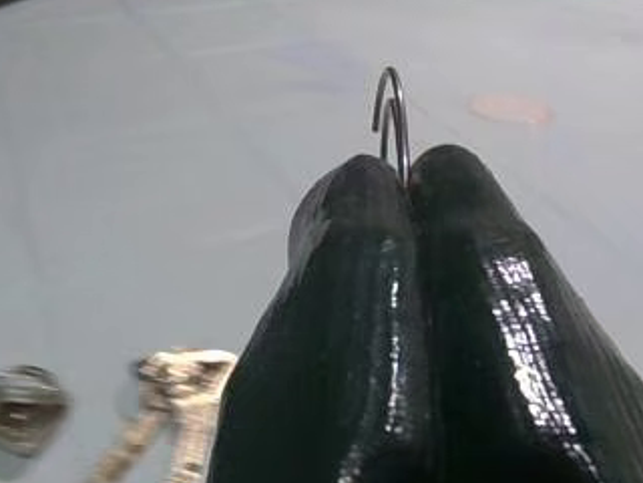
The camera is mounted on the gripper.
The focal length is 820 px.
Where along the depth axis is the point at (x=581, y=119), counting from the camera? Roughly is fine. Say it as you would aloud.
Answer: four hundred fifty-six millimetres
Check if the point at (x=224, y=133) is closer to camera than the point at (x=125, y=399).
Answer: no
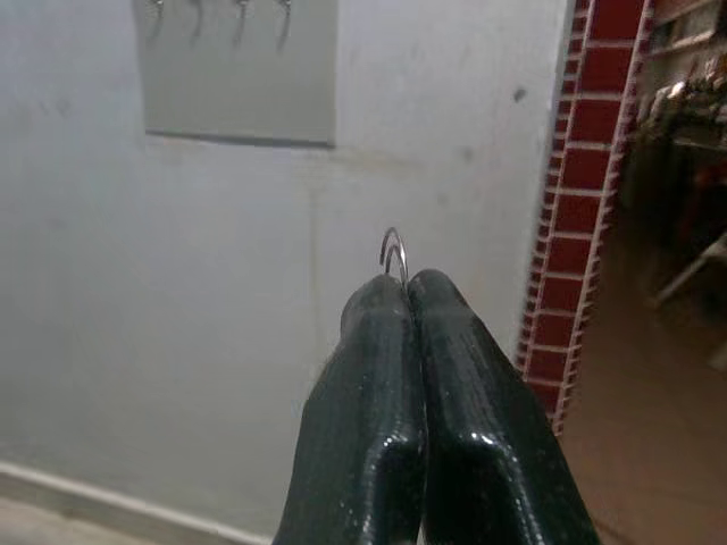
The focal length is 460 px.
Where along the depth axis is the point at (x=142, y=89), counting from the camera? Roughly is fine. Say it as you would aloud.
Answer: six hundred fifty millimetres
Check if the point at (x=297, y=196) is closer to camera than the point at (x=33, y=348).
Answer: yes
